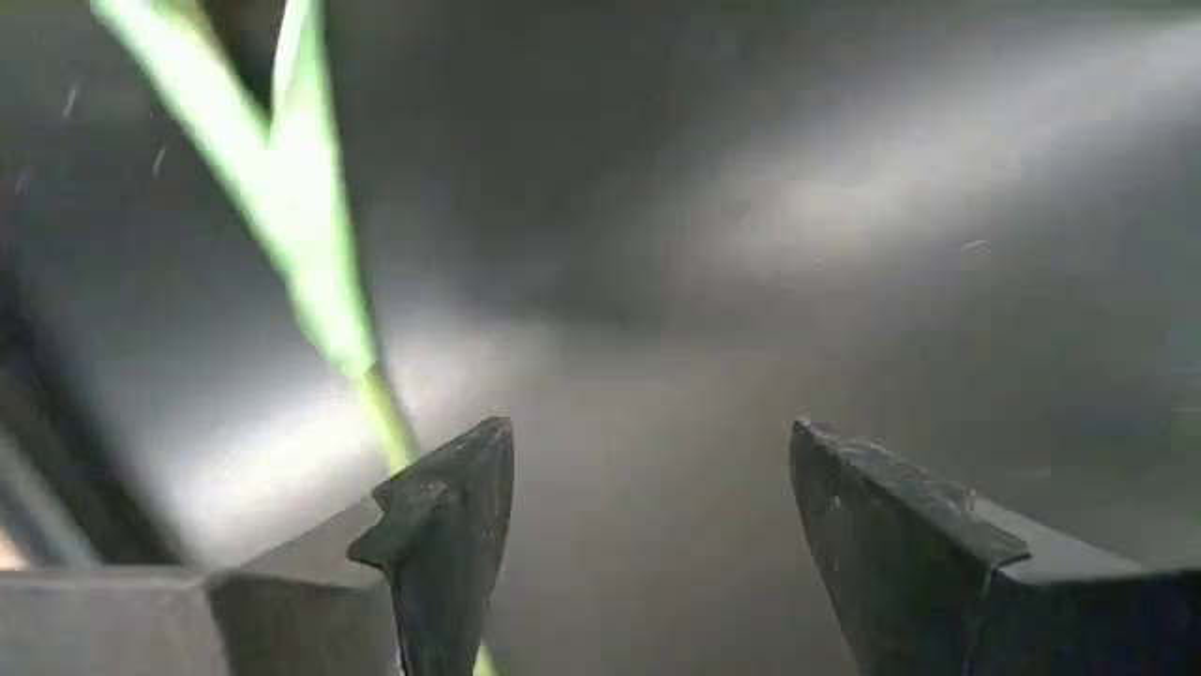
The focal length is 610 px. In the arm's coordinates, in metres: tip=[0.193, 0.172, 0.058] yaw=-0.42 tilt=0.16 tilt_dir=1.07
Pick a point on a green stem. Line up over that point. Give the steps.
Green stem: pixel (310, 265)
Where the gripper would land: (634, 354)
Offset right in the picture ~ -0.095 m
Offset up in the picture ~ 0.029 m
Picture right, in the arm's axes = (cos(yaw), sin(yaw)) = (cos(-0.42), sin(-0.42)) = (0.913, -0.408)
Picture up, in the arm's axes = (-sin(yaw), cos(yaw)) = (0.408, 0.913)
Move = offset right * picture right + offset up * picture up = -0.095 * (0.913, -0.408) + 0.029 * (0.408, 0.913) = (-0.075, 0.065) m
Target = tip + move = (0.193, 0.172) + (-0.075, 0.065) = (0.118, 0.237) m
Distance to move = sqrt((-0.075)**2 + 0.065**2) = 0.099 m
Lined up before the move (within 0.02 m)? 0.099 >= 0.02, so no
